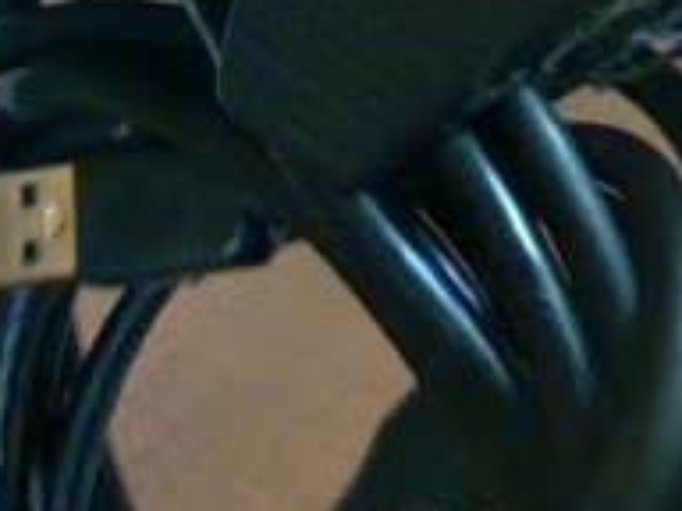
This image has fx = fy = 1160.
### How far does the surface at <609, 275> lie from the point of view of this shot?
about 0.098 metres

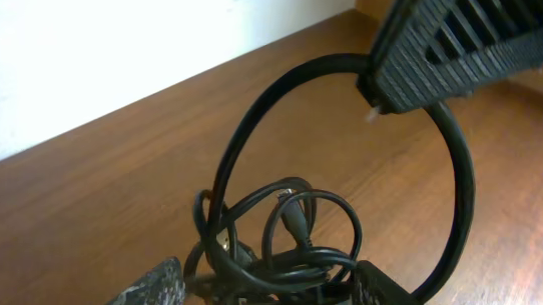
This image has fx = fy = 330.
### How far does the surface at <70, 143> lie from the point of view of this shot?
about 0.541 metres

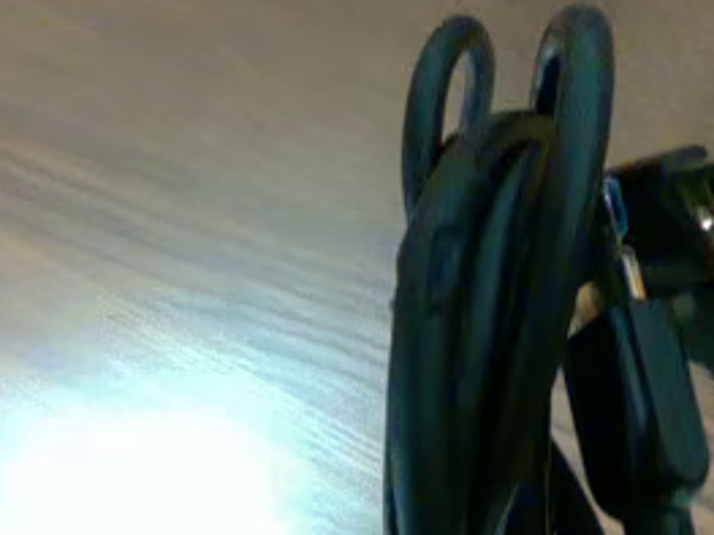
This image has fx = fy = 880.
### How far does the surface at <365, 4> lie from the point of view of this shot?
about 0.255 metres

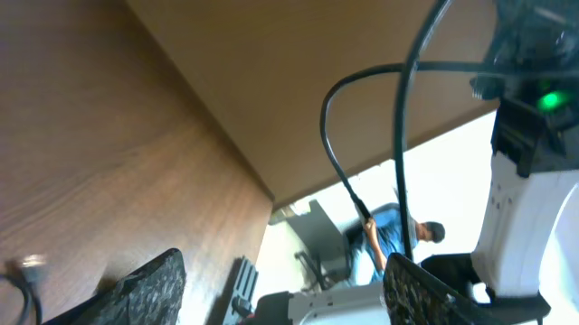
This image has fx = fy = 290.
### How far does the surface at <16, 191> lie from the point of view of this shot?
about 0.371 metres

